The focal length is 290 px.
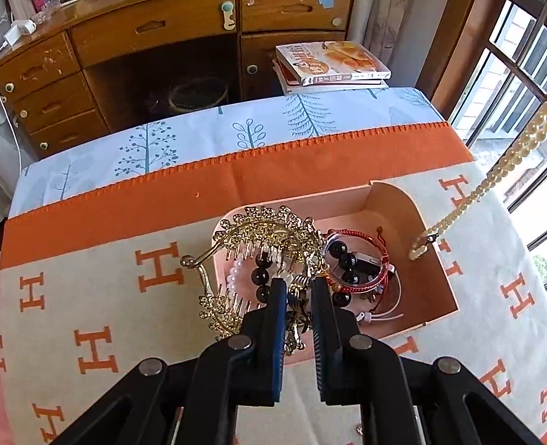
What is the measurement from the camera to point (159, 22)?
600 millimetres

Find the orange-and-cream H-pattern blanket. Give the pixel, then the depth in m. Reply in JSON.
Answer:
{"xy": [109, 272], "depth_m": 0.250}

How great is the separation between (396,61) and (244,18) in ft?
1.640

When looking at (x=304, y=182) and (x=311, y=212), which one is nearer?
(x=311, y=212)

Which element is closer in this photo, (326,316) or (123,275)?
(326,316)

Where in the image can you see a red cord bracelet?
[365, 258]

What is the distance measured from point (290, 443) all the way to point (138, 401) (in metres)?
0.192

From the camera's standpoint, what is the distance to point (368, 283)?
208 mm

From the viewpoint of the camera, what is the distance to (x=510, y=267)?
0.247m

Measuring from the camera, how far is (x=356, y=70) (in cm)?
58.0

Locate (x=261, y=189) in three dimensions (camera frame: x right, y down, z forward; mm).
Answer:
(-13, -34, 295)

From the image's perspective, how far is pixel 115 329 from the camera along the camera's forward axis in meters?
0.224

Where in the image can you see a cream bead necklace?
[523,146]

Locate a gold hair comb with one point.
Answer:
(267,234)

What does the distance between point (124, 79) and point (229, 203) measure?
92.3cm

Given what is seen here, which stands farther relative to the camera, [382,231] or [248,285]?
[382,231]

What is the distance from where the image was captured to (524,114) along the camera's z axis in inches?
38.84

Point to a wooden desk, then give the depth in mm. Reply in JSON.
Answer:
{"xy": [183, 24], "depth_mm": 627}

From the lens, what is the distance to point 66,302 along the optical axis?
0.232 m

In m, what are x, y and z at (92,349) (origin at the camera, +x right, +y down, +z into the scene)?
(-0.173, 0.120, 0.212)

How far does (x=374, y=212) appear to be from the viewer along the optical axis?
27.6 cm

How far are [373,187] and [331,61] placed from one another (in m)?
0.495

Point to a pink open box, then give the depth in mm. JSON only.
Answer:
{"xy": [404, 225], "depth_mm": 246}
